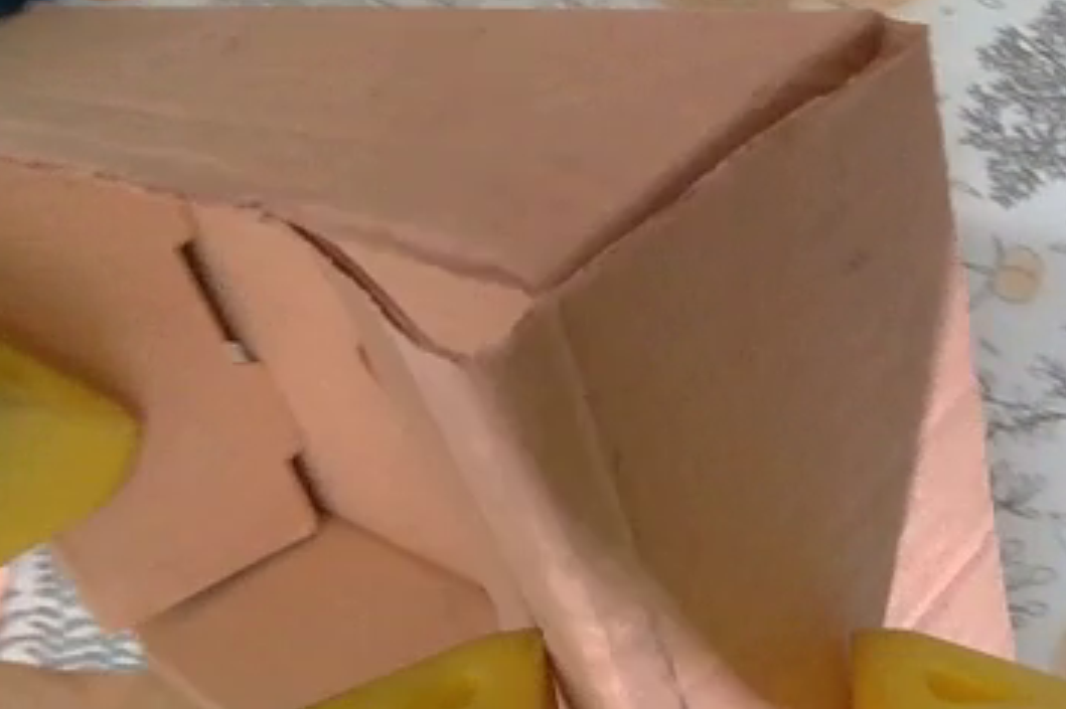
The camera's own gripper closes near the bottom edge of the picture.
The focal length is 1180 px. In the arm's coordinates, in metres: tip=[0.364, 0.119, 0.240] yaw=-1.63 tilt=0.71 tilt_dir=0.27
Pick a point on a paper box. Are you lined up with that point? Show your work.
Paper box: at (569, 303)
Spot straight below the gripper: (703, 689)
Error right in the picture: about 0.001 m
Error up in the picture: about 0.026 m
Picture right, in the arm's axes = (cos(yaw), sin(yaw)) = (cos(-1.63), sin(-1.63)) = (-0.059, -0.998)
Picture up, in the arm's axes = (-sin(yaw), cos(yaw)) = (0.998, -0.059)
Move = error right * picture right + error up * picture up = 0.001 * (-0.059, -0.998) + 0.026 * (0.998, -0.059) = (0.026, -0.003) m
New position = tip + move = (0.364, 0.119) + (0.026, -0.003) = (0.390, 0.116) m
Length of the move = sqrt(0.026^2 + (-0.003)^2) = 0.026 m
Lined up (within 0.02 m)? 0.026 >= 0.02, so no
